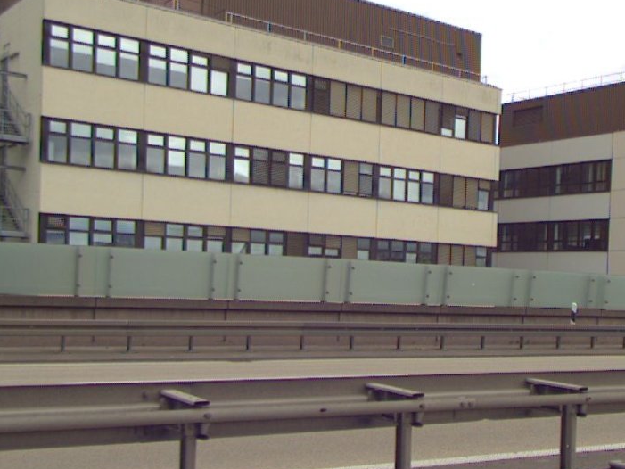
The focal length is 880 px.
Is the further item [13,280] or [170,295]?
[170,295]

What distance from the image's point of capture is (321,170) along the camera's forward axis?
5928 cm

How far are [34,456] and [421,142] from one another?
49584 millimetres

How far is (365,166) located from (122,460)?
46.6 metres

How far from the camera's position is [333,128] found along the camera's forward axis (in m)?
50.6

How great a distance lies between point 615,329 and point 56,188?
26670 millimetres

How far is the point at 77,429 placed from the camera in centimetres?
451

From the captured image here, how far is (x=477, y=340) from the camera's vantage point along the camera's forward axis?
22363 mm

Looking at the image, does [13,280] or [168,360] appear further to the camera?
[13,280]

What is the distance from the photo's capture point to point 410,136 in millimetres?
54137

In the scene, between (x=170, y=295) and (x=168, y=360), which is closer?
(x=168, y=360)

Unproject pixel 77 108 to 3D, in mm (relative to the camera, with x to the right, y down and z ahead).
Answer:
(-10922, -5593, 41746)

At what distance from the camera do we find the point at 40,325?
54.8 ft

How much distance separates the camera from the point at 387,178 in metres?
57.9

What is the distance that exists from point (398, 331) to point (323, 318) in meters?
3.27

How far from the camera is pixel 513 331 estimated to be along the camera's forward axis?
79.7 ft

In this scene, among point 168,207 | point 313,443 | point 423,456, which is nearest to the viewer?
point 423,456

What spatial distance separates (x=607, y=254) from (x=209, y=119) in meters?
31.2

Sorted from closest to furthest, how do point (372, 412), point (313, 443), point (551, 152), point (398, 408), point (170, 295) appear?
1. point (398, 408)
2. point (372, 412)
3. point (313, 443)
4. point (170, 295)
5. point (551, 152)

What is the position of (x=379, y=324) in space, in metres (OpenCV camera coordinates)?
(1.58, 2.03, 20.50)

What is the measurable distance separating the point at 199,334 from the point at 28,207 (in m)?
24.5

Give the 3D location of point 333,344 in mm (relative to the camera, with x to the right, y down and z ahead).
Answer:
(489, 2436, 19961)

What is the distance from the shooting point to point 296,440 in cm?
731
